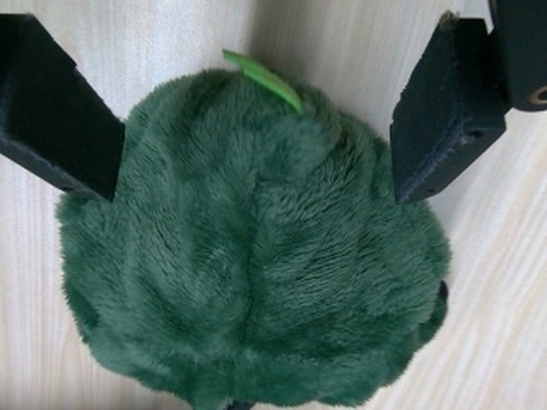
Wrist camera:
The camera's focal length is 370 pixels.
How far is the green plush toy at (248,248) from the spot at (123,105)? 104 mm
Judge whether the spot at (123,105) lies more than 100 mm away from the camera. Yes
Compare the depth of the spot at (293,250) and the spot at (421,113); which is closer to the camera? The spot at (421,113)
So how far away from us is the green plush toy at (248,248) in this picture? 107 mm
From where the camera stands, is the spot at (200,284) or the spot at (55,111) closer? The spot at (55,111)
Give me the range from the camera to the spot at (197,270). 114 mm
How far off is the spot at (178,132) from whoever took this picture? 112 mm
